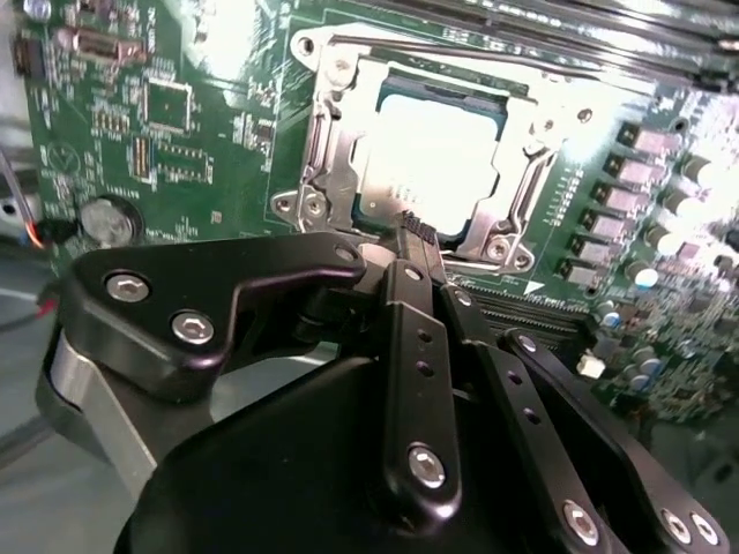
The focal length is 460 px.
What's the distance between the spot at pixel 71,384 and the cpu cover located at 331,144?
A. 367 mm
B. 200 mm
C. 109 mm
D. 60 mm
C. 109 mm

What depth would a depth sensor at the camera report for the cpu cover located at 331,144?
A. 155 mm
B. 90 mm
A. 155 mm

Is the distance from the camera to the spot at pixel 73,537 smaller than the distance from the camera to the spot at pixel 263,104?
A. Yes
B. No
A. Yes

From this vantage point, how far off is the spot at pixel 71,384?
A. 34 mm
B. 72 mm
B. 72 mm

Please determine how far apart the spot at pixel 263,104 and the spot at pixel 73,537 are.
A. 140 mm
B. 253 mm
A. 140 mm

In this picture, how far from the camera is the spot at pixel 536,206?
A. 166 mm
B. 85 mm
A. 166 mm

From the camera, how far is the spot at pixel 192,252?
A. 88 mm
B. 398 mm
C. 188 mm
A. 88 mm

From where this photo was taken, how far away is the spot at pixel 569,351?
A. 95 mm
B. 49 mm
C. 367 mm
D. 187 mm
D. 187 mm

